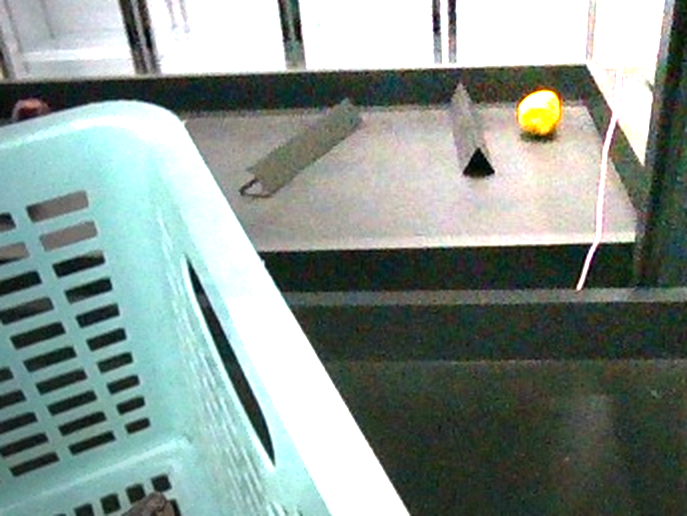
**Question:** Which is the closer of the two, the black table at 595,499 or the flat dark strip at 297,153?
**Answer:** the black table

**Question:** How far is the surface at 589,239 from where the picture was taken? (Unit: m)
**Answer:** about 0.868 meters

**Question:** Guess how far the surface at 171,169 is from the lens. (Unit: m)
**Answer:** about 0.338 meters

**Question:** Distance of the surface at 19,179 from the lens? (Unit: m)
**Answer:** about 0.370 meters

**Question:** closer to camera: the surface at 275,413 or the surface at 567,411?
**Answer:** the surface at 275,413

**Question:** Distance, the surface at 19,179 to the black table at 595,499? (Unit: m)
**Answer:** about 0.491 meters

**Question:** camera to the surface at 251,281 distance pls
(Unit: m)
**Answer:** about 0.280 meters

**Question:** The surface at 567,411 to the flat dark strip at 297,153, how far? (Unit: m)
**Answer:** about 0.753 meters

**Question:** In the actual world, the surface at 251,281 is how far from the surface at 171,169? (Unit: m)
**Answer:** about 0.082 meters

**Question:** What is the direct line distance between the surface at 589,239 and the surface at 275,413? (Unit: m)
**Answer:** about 0.700 meters

